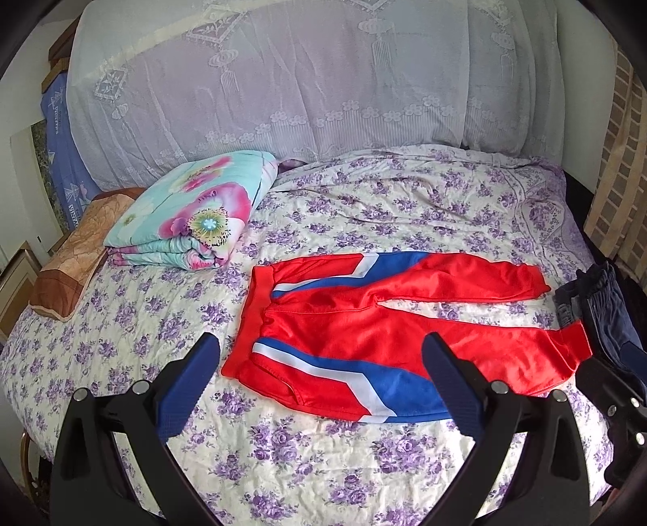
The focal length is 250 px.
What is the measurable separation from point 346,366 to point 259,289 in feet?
0.693

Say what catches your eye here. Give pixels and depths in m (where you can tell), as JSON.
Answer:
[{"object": "brown pillow", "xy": [77, 259]}, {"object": "purple floral sheet", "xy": [283, 465], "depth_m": 0.235}, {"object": "folded floral quilt", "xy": [186, 211], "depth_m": 0.494}, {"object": "lace-covered headboard", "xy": [303, 81]}]

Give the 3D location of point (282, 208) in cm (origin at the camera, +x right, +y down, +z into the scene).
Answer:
(-10.1, -15.3, 64.3)

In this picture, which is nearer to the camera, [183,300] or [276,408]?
[276,408]

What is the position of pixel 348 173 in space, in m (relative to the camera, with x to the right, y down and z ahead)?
(0.078, -0.251, 0.642)

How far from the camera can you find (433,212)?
0.594 meters

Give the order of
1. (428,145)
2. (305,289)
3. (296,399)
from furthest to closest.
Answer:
(428,145) → (305,289) → (296,399)

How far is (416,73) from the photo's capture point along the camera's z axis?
476mm

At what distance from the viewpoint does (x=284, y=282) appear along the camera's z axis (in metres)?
0.454

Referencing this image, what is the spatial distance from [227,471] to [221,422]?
0.246ft

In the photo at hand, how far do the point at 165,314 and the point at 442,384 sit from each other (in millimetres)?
480

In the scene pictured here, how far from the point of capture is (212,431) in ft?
0.884

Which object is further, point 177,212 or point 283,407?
point 177,212

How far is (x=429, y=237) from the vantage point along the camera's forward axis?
54.4 cm

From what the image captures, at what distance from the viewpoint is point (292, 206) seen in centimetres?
65.7

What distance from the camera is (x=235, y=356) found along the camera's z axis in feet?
1.139

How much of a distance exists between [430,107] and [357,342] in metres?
0.621

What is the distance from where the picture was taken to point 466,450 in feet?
0.707
